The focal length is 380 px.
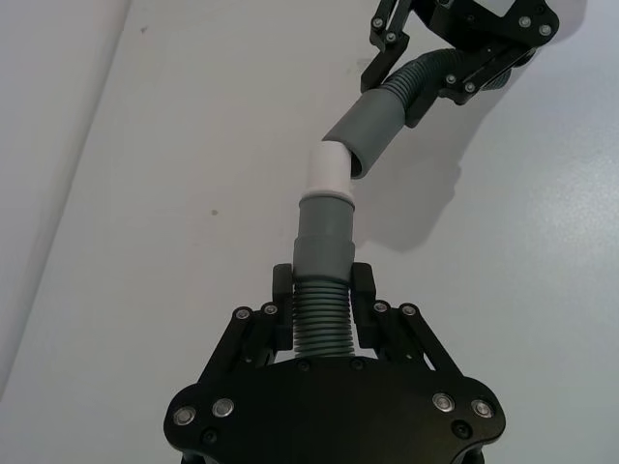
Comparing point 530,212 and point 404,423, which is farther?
point 530,212

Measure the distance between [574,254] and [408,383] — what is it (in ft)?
0.612

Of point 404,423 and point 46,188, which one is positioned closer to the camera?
point 404,423

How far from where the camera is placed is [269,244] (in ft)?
0.870

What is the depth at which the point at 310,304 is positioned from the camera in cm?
15.3

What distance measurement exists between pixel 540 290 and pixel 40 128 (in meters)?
0.428

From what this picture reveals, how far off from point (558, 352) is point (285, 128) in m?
0.244

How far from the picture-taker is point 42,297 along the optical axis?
0.271 m

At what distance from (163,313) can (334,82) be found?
0.233 m

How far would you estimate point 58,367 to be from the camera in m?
0.244

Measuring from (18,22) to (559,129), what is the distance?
1.510ft

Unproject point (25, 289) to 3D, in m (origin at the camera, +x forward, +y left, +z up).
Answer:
(0.277, 0.208, -0.041)

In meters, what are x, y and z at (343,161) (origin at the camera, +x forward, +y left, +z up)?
(0.175, -0.016, 0.033)

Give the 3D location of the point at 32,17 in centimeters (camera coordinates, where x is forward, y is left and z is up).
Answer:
(35.1, 25.7, 20.1)

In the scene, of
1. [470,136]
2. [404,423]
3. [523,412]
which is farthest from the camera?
[470,136]

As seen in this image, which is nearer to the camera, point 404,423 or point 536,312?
point 404,423

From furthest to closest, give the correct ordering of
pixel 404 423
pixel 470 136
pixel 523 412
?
pixel 470 136 > pixel 523 412 > pixel 404 423

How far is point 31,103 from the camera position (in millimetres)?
343

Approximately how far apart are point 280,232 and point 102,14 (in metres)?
0.373

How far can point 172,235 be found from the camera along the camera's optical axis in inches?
11.04

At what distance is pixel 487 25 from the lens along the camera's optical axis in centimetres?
18.2

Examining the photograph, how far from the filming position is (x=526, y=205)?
25.3 centimetres

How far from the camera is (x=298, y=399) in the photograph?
10.4 cm
